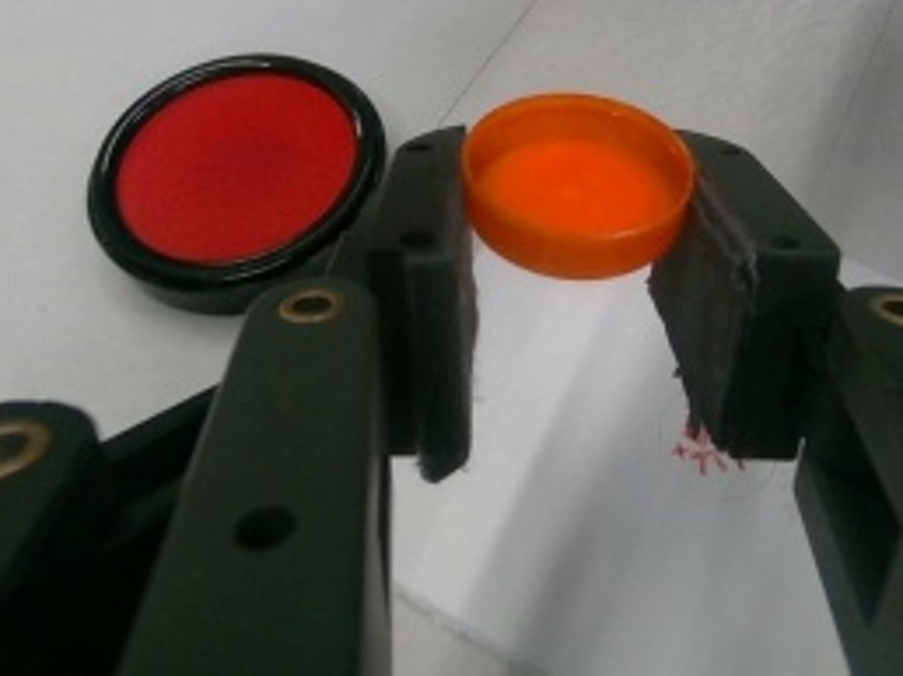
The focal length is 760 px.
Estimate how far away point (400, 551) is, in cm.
14.3
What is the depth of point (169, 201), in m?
0.17
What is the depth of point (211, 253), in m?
0.16
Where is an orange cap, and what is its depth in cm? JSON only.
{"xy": [579, 180], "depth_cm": 8.5}
